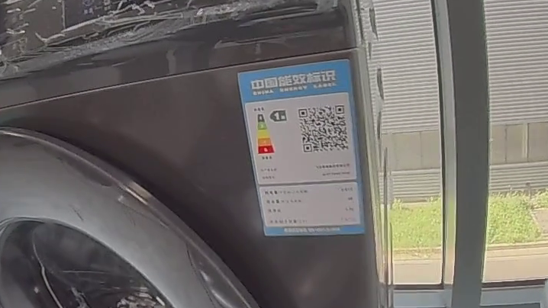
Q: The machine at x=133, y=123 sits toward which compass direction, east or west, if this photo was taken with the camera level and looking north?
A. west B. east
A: A. west
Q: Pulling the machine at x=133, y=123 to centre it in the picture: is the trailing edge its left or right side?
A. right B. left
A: B. left
